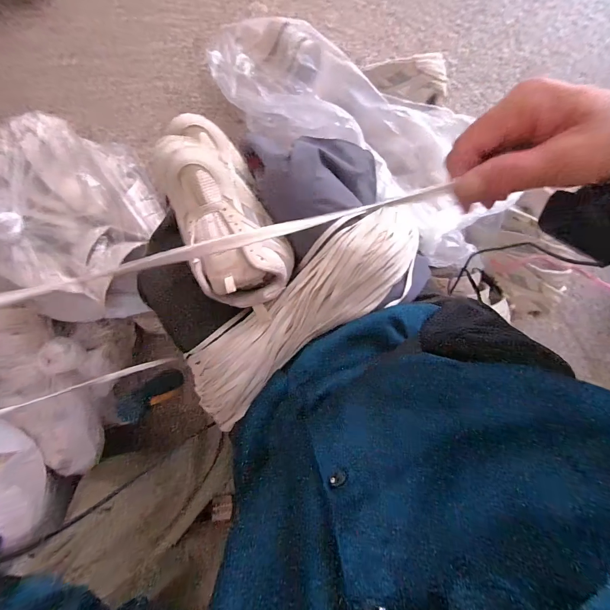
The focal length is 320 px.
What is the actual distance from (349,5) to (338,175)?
2.207 feet

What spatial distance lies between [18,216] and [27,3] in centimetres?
62.1

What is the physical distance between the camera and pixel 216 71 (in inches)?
27.77

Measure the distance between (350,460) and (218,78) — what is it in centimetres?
79.4

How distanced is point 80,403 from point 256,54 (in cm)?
85.4

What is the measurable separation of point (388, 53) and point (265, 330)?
32.24 inches

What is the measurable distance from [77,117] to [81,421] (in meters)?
0.787

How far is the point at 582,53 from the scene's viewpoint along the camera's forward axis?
0.783 m

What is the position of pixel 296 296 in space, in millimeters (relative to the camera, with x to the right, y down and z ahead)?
(-11, -11, 430)

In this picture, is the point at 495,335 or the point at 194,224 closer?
the point at 495,335

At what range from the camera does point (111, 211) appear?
649mm

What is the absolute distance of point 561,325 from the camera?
2.762 ft

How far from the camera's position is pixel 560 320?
85.0cm

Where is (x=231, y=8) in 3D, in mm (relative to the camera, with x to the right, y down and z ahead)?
(-185, -748, 808)

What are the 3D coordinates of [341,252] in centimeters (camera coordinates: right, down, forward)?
(4.6, -6.7, 40.7)

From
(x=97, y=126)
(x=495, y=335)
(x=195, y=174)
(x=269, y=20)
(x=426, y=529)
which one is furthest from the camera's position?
(x=97, y=126)

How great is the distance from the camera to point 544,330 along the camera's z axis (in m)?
0.842

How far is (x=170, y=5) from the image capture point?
82.6 cm

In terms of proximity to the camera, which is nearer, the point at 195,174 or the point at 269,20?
the point at 195,174

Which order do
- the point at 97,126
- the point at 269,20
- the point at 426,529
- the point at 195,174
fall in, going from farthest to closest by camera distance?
the point at 97,126 > the point at 269,20 > the point at 195,174 > the point at 426,529

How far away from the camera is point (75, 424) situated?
72.0 cm

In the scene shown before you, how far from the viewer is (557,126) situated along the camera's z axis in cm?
18.4

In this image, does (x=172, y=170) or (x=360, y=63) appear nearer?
(x=172, y=170)
